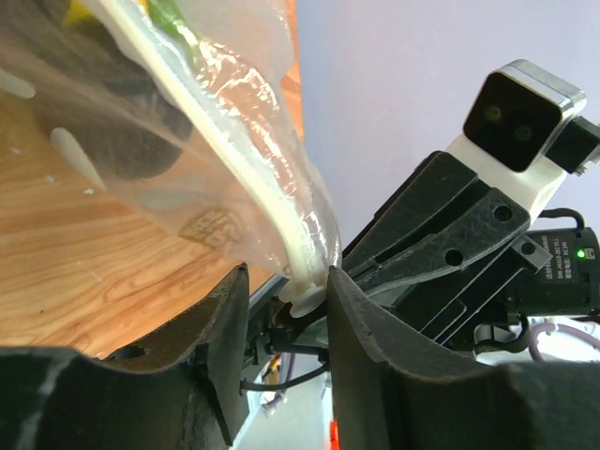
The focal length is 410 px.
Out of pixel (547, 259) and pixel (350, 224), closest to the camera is pixel (547, 259).
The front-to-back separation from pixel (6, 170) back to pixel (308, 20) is 0.514 m.
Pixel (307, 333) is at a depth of 0.146 m.
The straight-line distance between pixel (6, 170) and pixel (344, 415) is 0.178 m.
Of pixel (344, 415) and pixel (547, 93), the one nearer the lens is pixel (344, 415).
